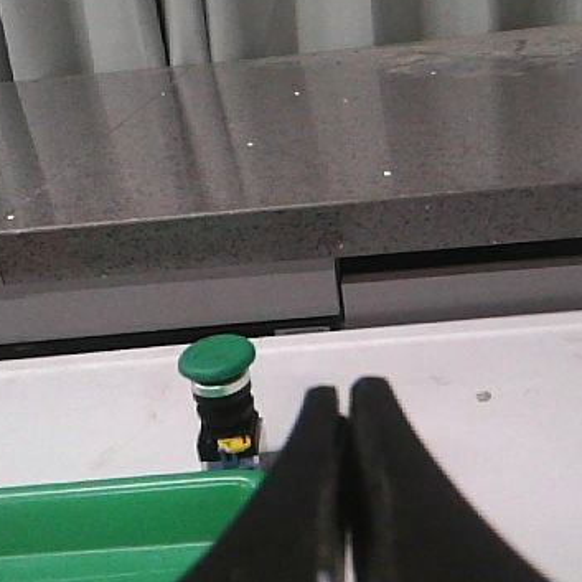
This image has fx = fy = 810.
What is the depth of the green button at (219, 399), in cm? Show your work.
Real size ≈ 6.5 cm
Edge pixels: (215, 335), (224, 466)
Apparent size = sqrt((224 - 215)^2 + (466 - 335)^2) = 131 px
Depth = focal length * real size / apparent size = 810 * 6.5 / 131 = 40.2 cm
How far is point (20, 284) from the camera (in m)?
0.557
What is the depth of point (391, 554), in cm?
7.2
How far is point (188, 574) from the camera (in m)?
0.070
